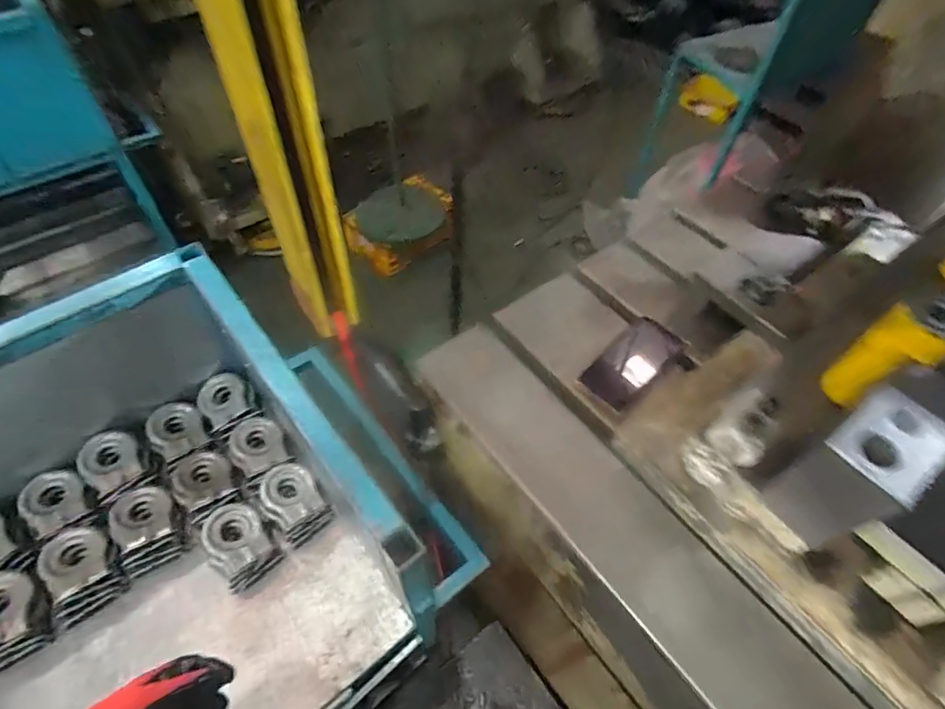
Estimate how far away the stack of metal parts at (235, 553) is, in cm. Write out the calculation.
Edges: (215, 508), (258, 580)
Actual size ~ 15.0 cm
Size in pixels = sqrt((258 - 215)**2 + (580 - 508)**2) = 84 px
Focal length ~ 510 px
Depth = focal length * actual size / size in pixels = 510 * 15.0 / 84 = 91.1 cm
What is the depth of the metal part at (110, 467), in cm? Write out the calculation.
Edges: (85, 482), (138, 441)
Actual size ~ 12.3 cm
Size in pixels = sqrt((138 - 85)**2 + (482 - 441)**2) = 67 px
Depth = focal length * actual size / size in pixels = 510 * 12.3 / 67 = 93.6 cm
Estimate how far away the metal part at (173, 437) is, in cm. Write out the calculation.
Edges: (148, 442), (202, 417)
Actual size ~ 11.6 cm
Size in pixels = sqrt((202 - 148)**2 + (442 - 417)**2) = 60 px
Depth = focal length * actual size / size in pixels = 510 * 11.6 / 60 = 98.6 cm
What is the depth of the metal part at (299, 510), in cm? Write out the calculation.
Edges: (271, 468), (313, 535)
Actual size ~ 14.8 cm
Size in pixels = sqrt((313 - 271)**2 + (535 - 468)**2) = 79 px
Depth = focal length * actual size / size in pixels = 510 * 14.8 / 79 = 95.5 cm
